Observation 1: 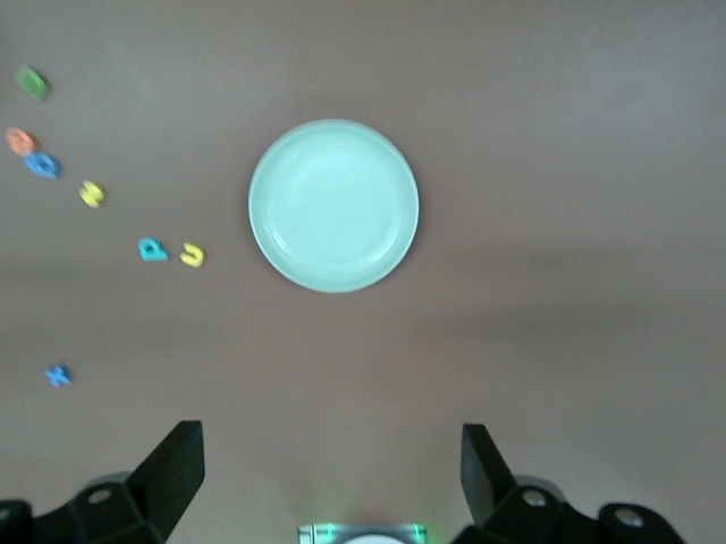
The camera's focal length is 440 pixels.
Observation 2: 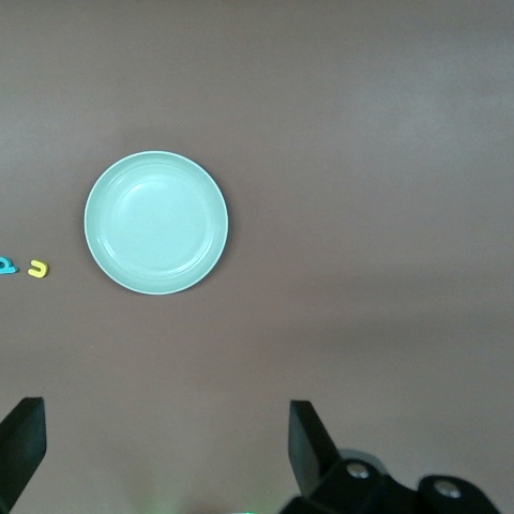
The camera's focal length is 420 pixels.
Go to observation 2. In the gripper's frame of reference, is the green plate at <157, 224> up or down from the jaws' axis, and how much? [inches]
up: 2
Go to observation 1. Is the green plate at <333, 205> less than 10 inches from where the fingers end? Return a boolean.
false
